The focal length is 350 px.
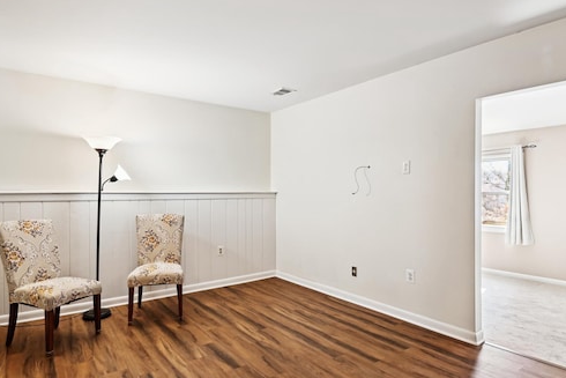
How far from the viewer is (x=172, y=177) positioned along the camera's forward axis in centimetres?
425

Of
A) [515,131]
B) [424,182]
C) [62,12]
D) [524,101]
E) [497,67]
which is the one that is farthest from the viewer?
[515,131]

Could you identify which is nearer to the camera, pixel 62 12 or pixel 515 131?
pixel 62 12

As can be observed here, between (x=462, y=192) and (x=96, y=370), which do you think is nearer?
(x=96, y=370)

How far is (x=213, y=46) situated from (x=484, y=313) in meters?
3.68

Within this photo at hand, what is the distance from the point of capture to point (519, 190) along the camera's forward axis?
17.3ft

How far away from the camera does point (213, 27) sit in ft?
8.19

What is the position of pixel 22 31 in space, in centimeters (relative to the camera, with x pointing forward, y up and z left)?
(255, 114, 189)

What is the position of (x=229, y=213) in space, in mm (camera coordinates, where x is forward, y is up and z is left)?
(4586, -326, 711)

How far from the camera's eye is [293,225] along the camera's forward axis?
473 centimetres

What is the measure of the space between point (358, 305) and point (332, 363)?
1.34 m

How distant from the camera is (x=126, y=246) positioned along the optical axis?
3816 mm

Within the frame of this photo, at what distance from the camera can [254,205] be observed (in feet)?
15.9

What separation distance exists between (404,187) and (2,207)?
3.72m

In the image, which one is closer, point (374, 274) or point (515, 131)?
point (374, 274)

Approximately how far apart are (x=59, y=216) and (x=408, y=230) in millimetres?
3416

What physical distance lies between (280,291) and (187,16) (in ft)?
10.2

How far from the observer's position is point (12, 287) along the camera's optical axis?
269 centimetres

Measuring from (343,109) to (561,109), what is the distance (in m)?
2.68

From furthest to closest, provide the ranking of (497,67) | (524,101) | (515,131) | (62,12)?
(515,131) > (524,101) > (497,67) > (62,12)

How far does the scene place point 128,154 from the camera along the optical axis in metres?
3.93

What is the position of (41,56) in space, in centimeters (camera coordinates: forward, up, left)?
(298, 112, 206)

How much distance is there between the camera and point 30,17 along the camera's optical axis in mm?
2357
